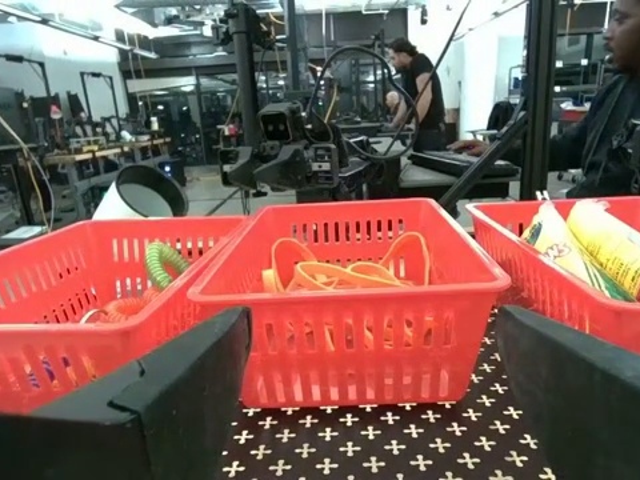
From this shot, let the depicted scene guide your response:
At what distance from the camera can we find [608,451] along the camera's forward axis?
6.8 centimetres

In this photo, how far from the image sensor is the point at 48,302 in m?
0.240

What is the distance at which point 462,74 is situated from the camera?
5.162 metres

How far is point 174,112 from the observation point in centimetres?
573.8

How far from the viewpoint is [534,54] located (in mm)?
670

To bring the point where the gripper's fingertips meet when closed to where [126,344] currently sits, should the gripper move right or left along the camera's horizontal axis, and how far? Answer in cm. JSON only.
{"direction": "left", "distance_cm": 7.4}

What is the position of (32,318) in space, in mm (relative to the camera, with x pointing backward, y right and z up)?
(-227, -149, -41)

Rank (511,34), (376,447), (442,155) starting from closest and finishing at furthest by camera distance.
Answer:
(376,447)
(442,155)
(511,34)

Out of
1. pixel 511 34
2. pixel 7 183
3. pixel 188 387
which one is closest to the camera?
pixel 188 387

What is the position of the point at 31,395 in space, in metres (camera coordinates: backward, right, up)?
(-0.148, -0.098, -0.053)

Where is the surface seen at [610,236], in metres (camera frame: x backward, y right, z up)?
(-0.184, 0.127, 0.001)

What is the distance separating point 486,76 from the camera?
505.9 cm

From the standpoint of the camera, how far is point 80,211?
14.871 feet

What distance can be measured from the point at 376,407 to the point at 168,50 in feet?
21.027

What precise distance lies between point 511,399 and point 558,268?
0.206 feet

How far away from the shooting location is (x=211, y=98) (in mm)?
5794

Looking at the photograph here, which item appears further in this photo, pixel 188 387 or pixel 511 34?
pixel 511 34

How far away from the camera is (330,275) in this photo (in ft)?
0.841

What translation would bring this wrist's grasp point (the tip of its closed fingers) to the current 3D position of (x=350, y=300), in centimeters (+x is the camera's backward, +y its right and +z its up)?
(-3.8, -0.3, -0.1)

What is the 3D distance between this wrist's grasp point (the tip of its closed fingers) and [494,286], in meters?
0.057

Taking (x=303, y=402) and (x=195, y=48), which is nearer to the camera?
(x=303, y=402)

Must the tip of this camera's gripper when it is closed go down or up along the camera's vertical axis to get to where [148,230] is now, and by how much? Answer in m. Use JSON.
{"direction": "up", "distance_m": 0.026}

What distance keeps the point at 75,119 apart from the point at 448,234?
5.761 metres

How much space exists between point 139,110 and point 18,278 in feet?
19.597

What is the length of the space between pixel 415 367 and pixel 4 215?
5.298 meters

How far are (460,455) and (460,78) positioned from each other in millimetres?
5682

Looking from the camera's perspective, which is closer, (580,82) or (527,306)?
(527,306)
